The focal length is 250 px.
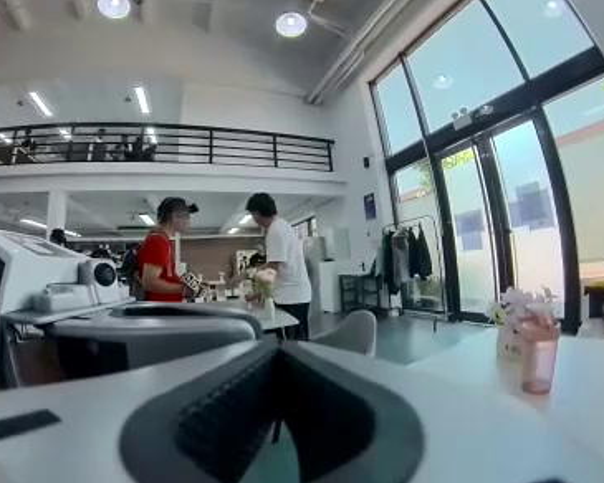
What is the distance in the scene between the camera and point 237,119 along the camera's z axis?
4.695 metres

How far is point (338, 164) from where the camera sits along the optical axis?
545.1 cm

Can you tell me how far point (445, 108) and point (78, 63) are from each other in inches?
277.70

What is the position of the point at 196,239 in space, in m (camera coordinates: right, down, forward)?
(-2.750, -0.042, 6.149)

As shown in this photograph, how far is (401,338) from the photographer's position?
9.979 feet

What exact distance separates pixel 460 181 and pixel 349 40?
11.012 feet

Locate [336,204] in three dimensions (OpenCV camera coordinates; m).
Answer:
(0.795, -0.845, 5.625)

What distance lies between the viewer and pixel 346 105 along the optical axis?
493.0 cm

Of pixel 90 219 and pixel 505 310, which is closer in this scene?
pixel 505 310

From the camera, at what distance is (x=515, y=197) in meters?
2.604

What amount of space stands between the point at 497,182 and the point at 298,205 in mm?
4229

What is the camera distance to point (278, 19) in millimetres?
3277

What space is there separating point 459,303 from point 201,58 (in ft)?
21.620

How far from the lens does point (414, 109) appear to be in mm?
3785

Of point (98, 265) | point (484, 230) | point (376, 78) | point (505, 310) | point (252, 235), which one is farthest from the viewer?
point (252, 235)

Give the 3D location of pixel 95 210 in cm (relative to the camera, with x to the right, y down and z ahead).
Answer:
(-493.7, -66.3, 482.8)

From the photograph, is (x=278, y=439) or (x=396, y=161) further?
(x=396, y=161)

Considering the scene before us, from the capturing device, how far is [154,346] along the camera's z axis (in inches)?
3.58

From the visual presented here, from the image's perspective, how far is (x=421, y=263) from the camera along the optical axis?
11.821 feet

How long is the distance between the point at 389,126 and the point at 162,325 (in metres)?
5.126

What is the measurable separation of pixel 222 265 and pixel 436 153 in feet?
18.101

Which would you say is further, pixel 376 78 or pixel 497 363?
pixel 376 78

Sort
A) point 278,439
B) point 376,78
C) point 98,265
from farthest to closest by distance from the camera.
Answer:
point 376,78
point 278,439
point 98,265
